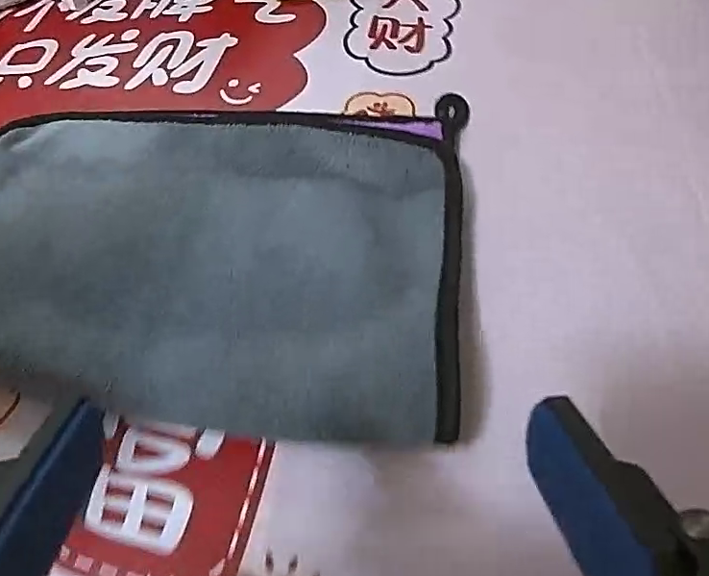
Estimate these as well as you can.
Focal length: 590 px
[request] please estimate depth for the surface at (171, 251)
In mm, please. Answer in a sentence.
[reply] The surface at (171, 251) appears at a camera distance of 271 millimeters.
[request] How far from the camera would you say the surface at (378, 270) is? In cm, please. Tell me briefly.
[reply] The depth of the surface at (378, 270) is 25.8 centimeters.
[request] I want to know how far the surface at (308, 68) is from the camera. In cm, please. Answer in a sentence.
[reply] Along the camera's viewing axis, the surface at (308, 68) is 37.1 centimeters out.
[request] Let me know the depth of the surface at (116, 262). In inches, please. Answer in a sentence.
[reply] In camera coordinates, the surface at (116, 262) has a depth of 10.5 inches.
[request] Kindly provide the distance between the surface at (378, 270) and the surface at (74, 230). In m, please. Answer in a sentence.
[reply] The segment joining the surface at (378, 270) and the surface at (74, 230) has a length of 0.159 meters.
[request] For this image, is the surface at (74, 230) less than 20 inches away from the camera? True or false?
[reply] True.
